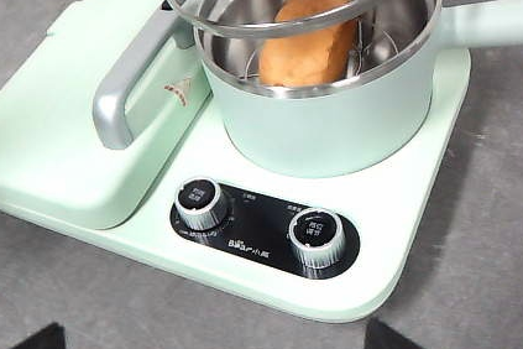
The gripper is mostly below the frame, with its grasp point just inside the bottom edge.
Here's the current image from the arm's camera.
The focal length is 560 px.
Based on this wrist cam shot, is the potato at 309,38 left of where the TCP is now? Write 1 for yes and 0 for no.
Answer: 0
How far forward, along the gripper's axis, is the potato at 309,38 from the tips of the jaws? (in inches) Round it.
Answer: 10 in in the pointing direction.
